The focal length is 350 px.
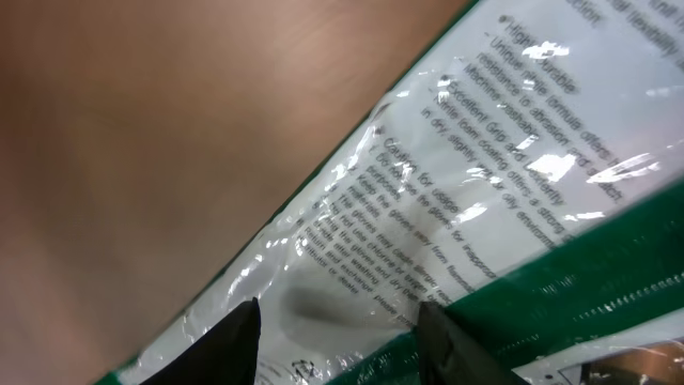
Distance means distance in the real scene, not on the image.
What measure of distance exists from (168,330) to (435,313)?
0.408 ft

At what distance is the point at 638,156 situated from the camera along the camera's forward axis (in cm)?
7.3

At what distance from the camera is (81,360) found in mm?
188

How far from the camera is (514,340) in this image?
89 mm

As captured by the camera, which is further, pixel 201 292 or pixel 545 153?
pixel 201 292

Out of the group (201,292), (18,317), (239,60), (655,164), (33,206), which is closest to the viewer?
(655,164)

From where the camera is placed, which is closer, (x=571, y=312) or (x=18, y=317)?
(x=571, y=312)

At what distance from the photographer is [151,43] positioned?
0.412ft

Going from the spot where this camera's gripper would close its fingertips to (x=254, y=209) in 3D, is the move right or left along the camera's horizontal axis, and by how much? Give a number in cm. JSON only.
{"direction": "left", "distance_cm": 2.9}

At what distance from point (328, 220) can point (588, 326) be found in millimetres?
70

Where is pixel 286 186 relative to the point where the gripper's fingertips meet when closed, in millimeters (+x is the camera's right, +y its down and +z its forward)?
(-16, -36, 18)

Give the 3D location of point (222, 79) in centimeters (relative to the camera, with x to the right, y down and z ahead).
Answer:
(-3.9, -3.7, 11.5)

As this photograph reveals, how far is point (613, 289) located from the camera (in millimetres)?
78

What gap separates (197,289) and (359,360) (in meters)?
0.071

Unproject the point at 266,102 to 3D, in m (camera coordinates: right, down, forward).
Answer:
(-0.023, -0.028, 0.110)

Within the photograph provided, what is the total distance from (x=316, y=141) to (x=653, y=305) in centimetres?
9.1

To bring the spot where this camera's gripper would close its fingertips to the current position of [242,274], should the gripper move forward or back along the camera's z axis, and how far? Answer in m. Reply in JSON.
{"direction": "forward", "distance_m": 0.031}

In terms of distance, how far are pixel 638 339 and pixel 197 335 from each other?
145 mm

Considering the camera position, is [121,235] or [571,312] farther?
[121,235]

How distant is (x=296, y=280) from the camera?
11.2 centimetres

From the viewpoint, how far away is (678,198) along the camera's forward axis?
0.071m

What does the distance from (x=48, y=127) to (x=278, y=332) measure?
0.476ft

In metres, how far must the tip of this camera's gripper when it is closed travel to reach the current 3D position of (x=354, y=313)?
0.014

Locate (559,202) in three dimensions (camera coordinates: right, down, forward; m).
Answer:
(0.051, 0.003, 0.080)

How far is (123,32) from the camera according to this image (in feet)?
0.428

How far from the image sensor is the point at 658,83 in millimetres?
70

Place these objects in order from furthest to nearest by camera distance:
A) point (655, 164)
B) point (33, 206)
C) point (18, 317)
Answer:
1. point (18, 317)
2. point (33, 206)
3. point (655, 164)
